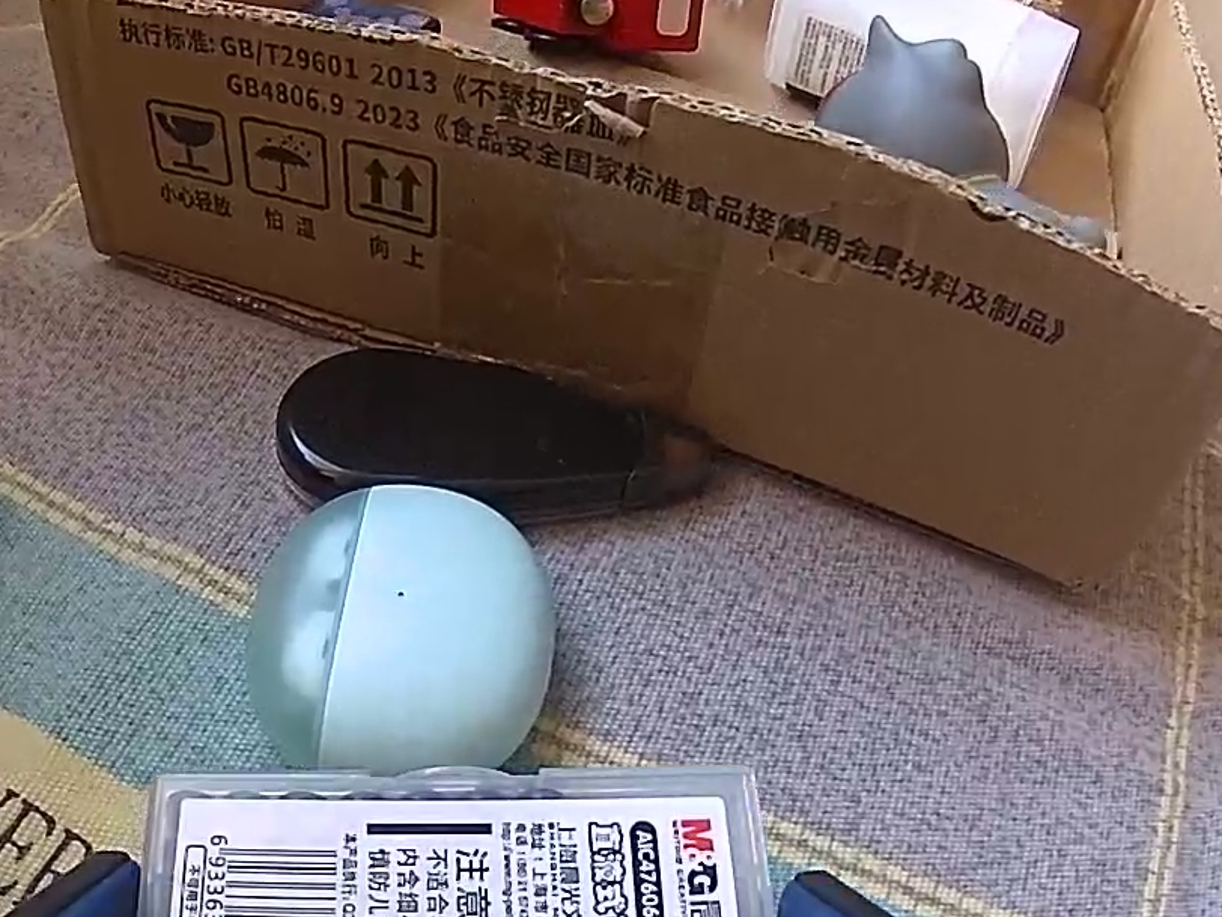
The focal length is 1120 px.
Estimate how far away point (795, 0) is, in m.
0.272
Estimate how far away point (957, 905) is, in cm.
17.7
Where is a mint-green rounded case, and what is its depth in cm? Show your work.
Location: (399, 633)
Opposite edges: (249, 617), (554, 643)
Size in the image = sqrt((554 - 249)**2 + (643 - 617)**2) = 306 px
Actual size ~ 5.1 cm
Distance = focal length * actual size / size in the image = 1120 * 5.1 / 306 = 18.7 cm
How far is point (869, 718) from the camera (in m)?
0.198
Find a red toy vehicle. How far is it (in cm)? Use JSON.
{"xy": [602, 0], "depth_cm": 27.1}
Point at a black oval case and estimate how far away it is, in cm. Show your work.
Location: (459, 437)
Opposite edges: (276, 416), (714, 468)
Size in the image = sqrt((714 - 276)**2 + (468 - 416)**2) = 441 px
Actual size ~ 8.8 cm
Distance = focal length * actual size / size in the image = 1120 * 8.8 / 441 = 22.3 cm
